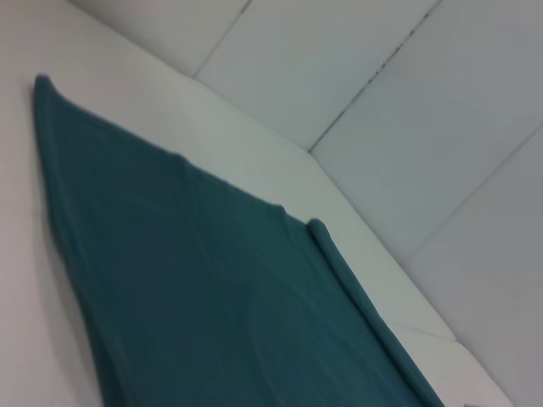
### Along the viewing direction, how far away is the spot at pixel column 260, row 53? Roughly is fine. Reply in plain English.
About 1.06 meters.

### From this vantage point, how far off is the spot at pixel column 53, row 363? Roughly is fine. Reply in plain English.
That's 0.29 meters.

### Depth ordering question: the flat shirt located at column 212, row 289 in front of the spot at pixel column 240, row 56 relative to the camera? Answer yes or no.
yes

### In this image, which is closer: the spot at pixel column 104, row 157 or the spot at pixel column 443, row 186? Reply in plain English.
the spot at pixel column 104, row 157

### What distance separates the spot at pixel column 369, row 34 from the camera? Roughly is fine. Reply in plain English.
Estimated at 1.15 meters.

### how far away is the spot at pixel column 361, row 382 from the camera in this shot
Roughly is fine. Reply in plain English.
About 0.53 meters.

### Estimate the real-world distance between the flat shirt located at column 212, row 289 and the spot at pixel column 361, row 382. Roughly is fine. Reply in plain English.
0.19 meters or so.

